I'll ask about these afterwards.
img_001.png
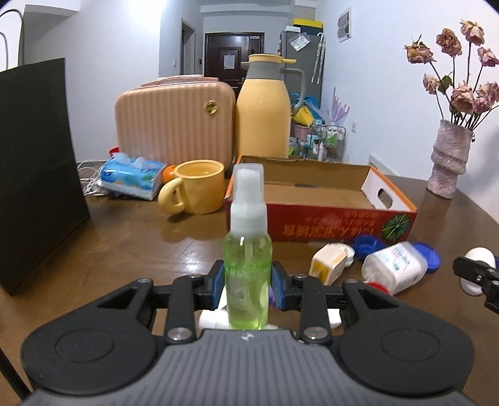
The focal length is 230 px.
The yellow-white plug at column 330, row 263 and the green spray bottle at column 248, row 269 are 0.18 metres apart.
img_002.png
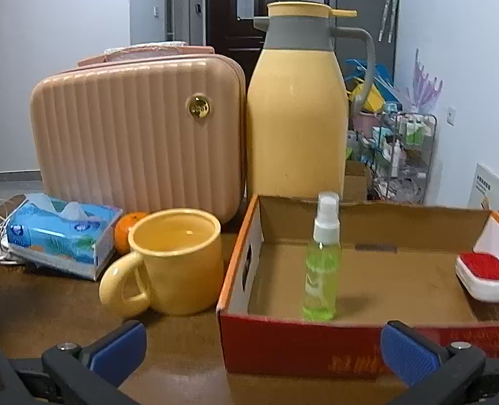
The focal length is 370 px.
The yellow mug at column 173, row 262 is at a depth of 0.33 metres.
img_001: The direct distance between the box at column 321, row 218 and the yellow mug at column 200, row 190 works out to 0.21 metres.
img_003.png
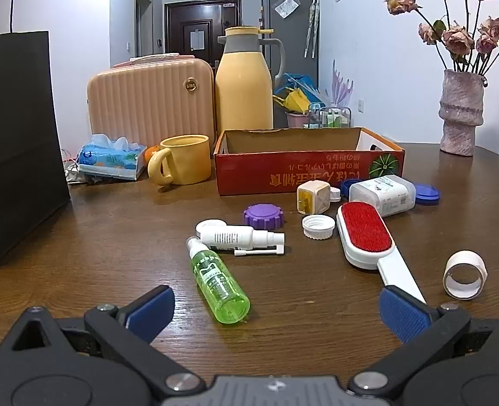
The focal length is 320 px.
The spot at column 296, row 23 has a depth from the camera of 2.87 metres.
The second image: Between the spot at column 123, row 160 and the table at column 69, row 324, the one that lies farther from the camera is the spot at column 123, row 160.
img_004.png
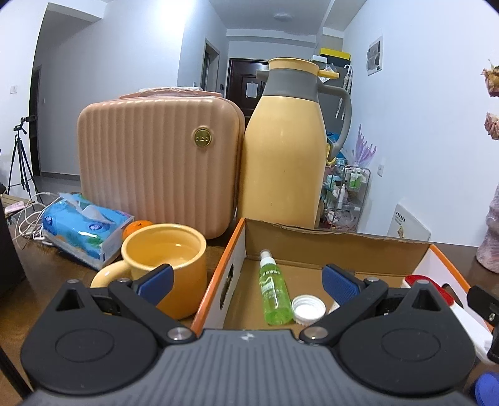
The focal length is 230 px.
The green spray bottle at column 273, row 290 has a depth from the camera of 0.25 metres.
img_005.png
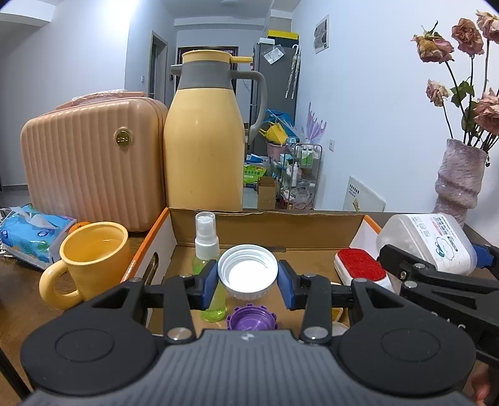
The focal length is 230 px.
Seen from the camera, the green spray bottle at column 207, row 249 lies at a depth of 0.20 metres.
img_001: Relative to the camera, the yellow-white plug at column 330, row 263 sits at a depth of 0.27 metres.
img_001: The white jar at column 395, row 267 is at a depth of 0.25 metres.
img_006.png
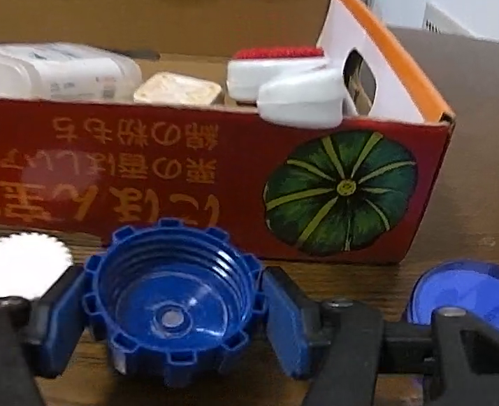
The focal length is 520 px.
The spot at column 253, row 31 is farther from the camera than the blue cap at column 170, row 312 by 0.24 metres.
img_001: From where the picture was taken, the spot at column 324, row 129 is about 1.93 metres away.
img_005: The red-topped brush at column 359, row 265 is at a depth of 0.27 metres.
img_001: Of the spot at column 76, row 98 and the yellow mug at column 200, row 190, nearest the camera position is the yellow mug at column 200, row 190.
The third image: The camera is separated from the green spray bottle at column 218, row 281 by 0.27 metres.
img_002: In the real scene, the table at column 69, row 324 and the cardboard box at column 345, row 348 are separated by 0.28 metres, point to point.
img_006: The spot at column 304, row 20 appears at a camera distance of 0.37 metres.
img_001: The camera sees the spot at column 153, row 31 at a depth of 1.95 metres.
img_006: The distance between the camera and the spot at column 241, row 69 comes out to 0.25 metres.
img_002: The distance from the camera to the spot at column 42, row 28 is 2.38 metres.
